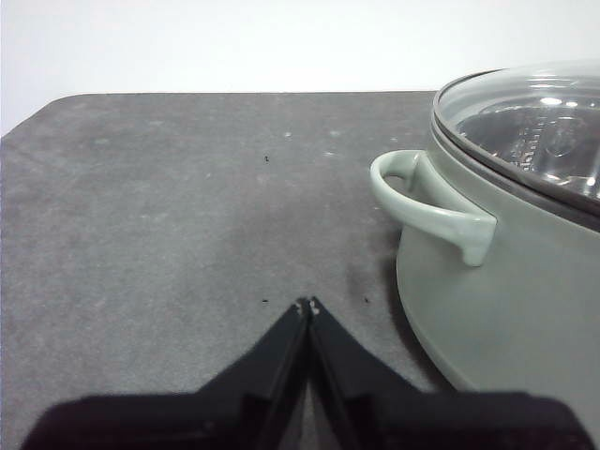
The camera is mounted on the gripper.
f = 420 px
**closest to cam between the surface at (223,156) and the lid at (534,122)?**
That would be the lid at (534,122).

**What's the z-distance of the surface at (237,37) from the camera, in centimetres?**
The camera is 69.3 centimetres from the surface at (237,37).

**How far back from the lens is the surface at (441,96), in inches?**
Looks like 10.3 inches.

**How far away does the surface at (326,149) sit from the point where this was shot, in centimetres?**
Its depth is about 53.3 centimetres.

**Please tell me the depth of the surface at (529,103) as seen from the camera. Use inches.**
11.5 inches.

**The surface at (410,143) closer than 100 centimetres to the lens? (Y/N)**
Y.

